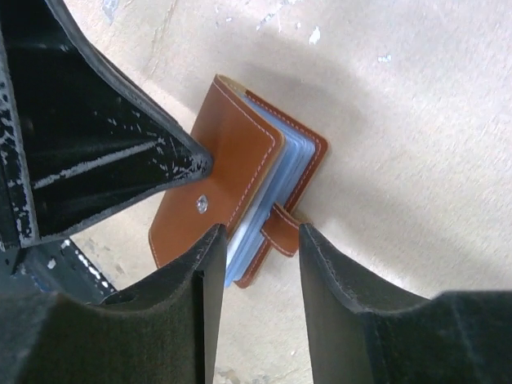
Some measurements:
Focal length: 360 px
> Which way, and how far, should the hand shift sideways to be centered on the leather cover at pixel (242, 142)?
8 millimetres to the left
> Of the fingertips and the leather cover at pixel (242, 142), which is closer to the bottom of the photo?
the fingertips
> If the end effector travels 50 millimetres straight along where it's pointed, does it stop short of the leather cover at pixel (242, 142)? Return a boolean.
false
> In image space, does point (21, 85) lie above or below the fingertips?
above
